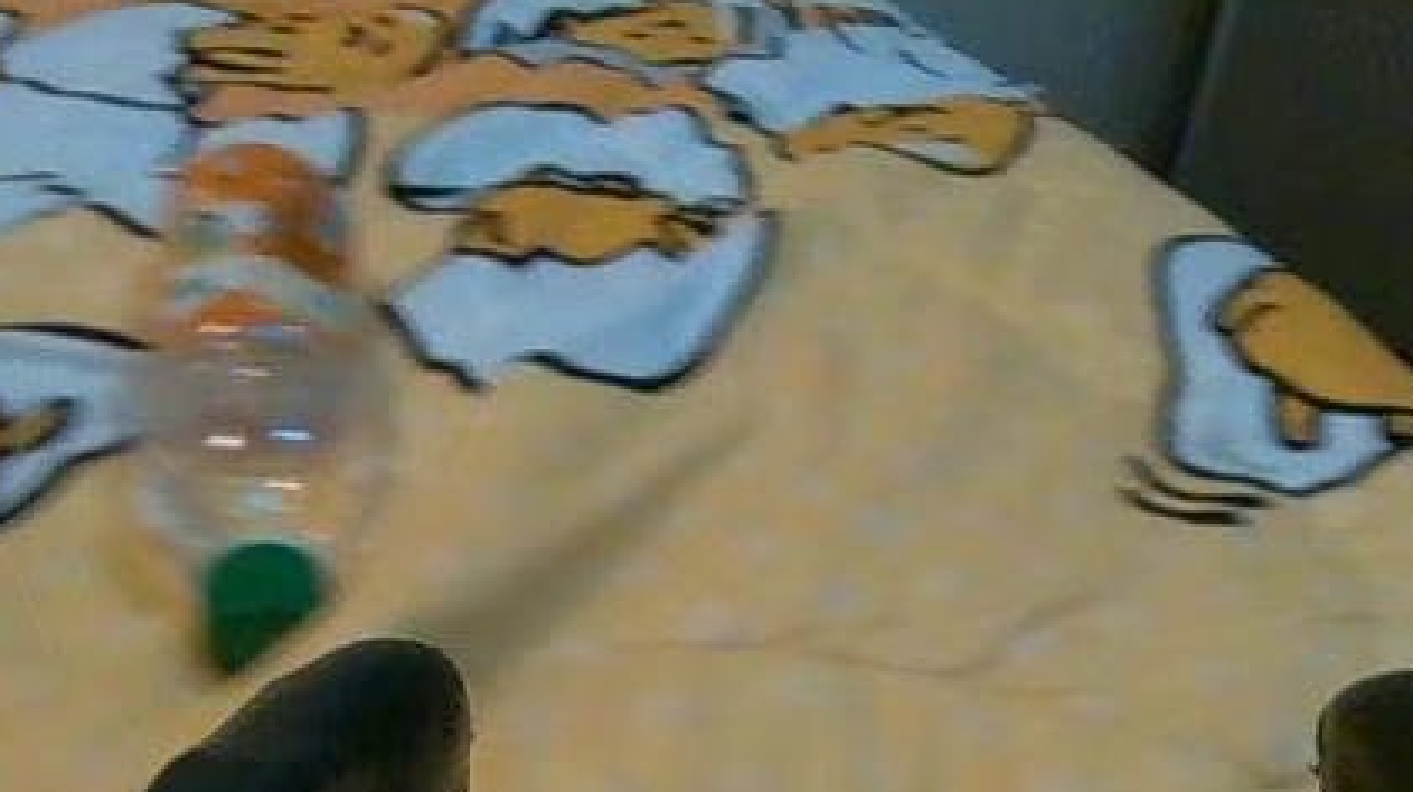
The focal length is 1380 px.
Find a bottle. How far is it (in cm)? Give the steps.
Location: (263, 380)
Opposite edges: (135, 409), (391, 409)
Size in the image = 391 - 135 = 256 px
Real size ≈ 6.4 cm
Distance = focal length * real size / size in the image = 1380 * 6.4 / 256 = 34.5 cm
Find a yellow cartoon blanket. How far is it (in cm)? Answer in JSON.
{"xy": [904, 525], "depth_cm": 35.6}
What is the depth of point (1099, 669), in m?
0.328
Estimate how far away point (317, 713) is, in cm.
8.5
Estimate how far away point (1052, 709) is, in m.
0.317
